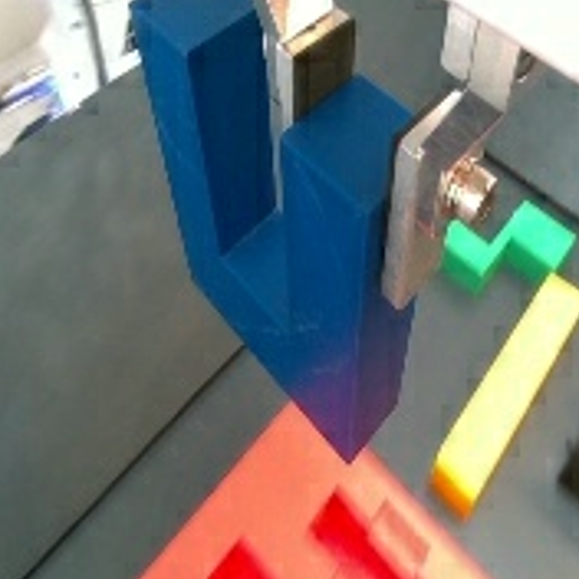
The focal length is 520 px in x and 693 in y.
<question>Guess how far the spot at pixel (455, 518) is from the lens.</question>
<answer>40.7 centimetres.</answer>
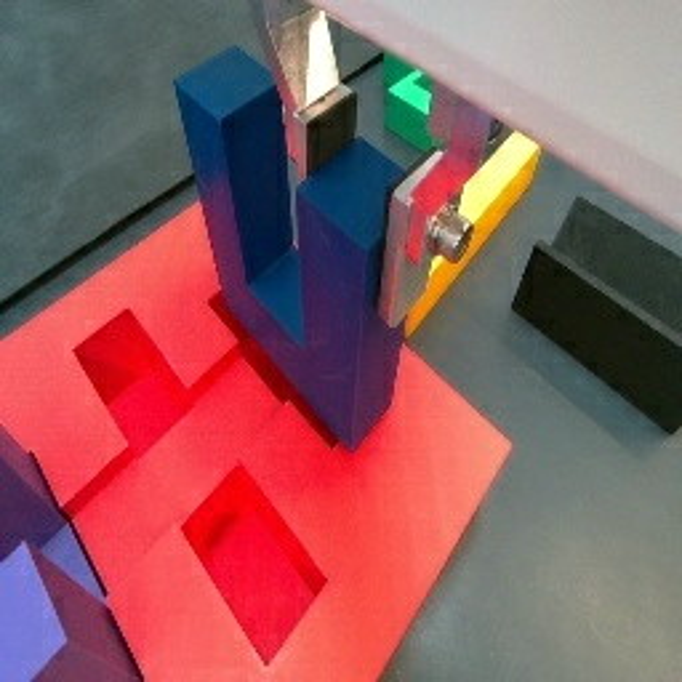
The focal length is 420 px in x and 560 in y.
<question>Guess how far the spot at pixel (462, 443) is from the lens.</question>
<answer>20.5 centimetres.</answer>
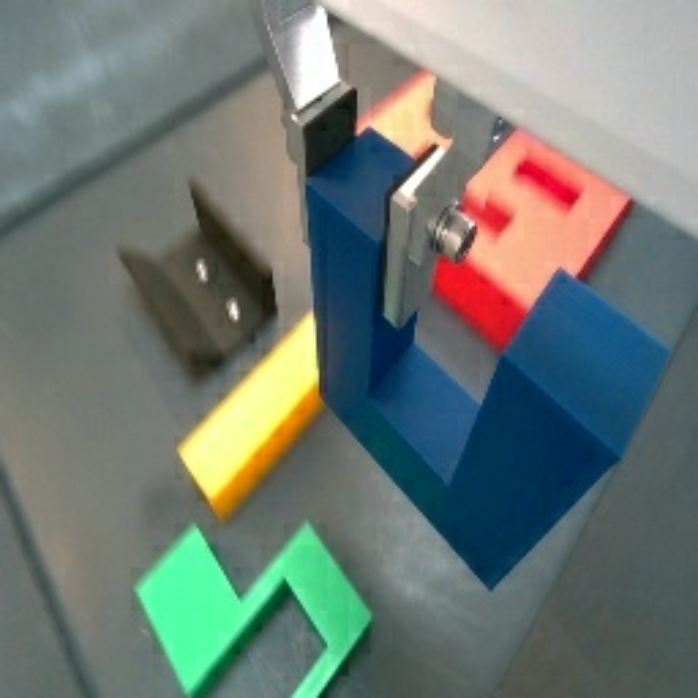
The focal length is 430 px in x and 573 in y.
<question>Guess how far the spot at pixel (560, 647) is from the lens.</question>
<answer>26.2 centimetres.</answer>
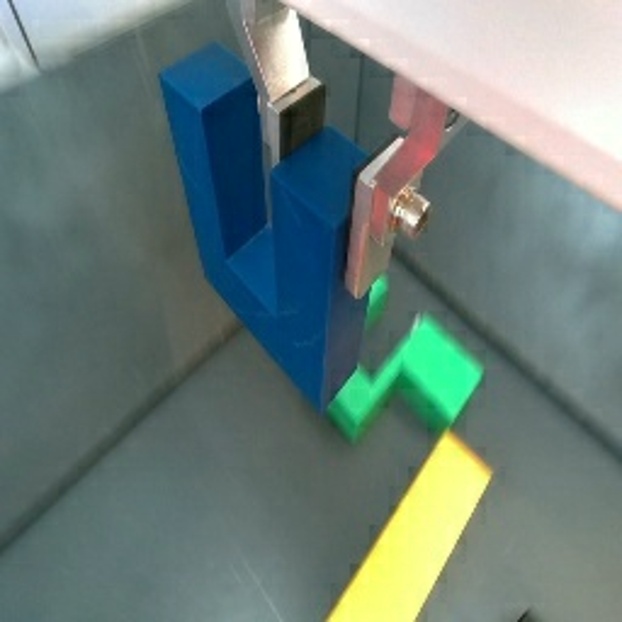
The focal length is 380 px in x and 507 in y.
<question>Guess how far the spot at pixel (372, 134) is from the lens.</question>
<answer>41.5 centimetres.</answer>
